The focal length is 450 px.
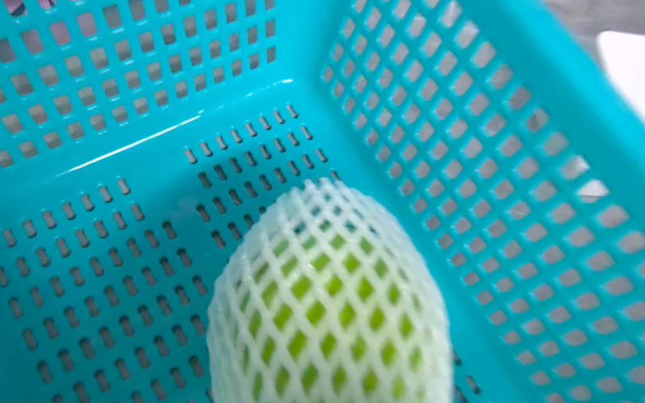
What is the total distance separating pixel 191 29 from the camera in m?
0.23

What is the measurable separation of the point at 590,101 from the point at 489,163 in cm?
5.3

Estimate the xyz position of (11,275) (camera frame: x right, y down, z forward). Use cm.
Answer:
(-14.0, 3.2, 19.6)

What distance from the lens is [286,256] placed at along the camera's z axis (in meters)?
0.14

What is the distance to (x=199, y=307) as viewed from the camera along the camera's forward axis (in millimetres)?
205

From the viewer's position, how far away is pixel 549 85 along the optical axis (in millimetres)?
168

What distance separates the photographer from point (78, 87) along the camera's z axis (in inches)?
8.13

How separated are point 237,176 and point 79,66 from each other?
0.272ft

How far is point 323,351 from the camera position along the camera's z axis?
0.410ft

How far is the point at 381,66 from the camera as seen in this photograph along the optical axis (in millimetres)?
233

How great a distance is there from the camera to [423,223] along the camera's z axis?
238mm

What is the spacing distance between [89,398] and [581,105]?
217mm

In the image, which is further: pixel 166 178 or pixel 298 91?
pixel 298 91

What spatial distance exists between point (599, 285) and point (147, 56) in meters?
0.21

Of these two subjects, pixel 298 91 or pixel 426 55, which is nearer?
pixel 426 55

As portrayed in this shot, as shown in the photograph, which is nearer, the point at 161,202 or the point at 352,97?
the point at 161,202

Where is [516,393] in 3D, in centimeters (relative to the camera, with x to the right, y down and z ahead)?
(9.6, 9.0, 21.3)

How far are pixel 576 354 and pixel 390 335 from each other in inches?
4.32

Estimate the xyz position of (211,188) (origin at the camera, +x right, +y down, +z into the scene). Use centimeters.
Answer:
(-5.8, -0.5, 23.5)

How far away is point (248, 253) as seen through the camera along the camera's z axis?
14.7cm

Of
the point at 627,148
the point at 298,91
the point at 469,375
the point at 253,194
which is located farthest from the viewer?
the point at 298,91

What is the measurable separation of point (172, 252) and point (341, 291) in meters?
0.11

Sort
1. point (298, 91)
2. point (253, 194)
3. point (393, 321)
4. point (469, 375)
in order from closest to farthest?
1. point (393, 321)
2. point (469, 375)
3. point (253, 194)
4. point (298, 91)
